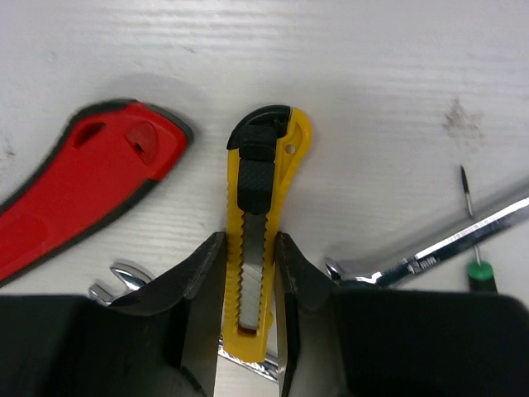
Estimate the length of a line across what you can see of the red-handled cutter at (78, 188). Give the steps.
Real size: about 3.3 cm
Opposite edges: (48, 156), (109, 222)
Apparent size = sqrt((109 - 48)^2 + (222 - 156)^2) = 90 px
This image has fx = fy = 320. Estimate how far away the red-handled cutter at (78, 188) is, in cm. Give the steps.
Distance from the camera = focal length * real size / apparent size = 320 * 3.3 / 90 = 11.7 cm
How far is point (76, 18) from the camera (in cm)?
11.9
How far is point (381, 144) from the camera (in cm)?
13.2
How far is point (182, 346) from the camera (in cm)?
6.8
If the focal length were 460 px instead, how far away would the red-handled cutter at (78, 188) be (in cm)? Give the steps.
Distance from the camera = focal length * real size / apparent size = 460 * 3.3 / 90 = 16.9 cm
